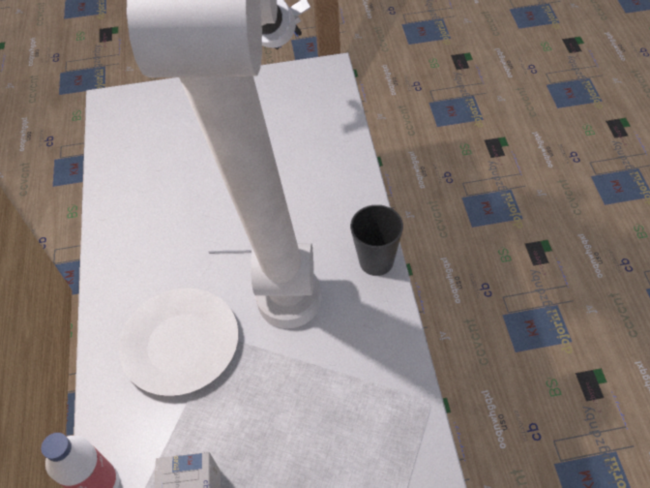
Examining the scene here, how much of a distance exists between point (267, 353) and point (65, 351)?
0.963 metres

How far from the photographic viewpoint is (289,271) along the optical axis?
0.963 m

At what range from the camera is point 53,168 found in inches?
86.96

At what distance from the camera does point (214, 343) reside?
41.82 inches

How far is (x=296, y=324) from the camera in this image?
3.493 ft

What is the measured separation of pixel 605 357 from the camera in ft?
5.750

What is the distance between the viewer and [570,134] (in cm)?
217.6

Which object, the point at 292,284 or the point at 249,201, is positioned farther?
the point at 292,284

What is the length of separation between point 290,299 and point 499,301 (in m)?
0.968

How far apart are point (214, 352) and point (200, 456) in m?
0.191

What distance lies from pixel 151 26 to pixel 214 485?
61.3cm

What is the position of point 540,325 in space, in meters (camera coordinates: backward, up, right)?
(-1.813, -0.212, 0.558)

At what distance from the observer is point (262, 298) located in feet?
3.499

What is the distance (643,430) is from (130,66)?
194.2 cm

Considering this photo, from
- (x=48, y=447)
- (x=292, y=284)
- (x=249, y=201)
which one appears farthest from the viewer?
(x=292, y=284)

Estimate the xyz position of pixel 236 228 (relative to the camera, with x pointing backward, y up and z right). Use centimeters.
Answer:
(-118.6, 2.6, -14.7)

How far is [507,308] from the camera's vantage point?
1.847 meters

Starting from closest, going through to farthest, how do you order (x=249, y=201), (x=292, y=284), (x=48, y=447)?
(x=249, y=201), (x=48, y=447), (x=292, y=284)

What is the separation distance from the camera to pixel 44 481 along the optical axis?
1556 mm

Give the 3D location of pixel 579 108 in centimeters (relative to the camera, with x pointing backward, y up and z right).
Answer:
(-223.3, 43.2, 81.5)

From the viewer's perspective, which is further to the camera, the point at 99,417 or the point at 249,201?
the point at 99,417

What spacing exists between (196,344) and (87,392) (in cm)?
16.7
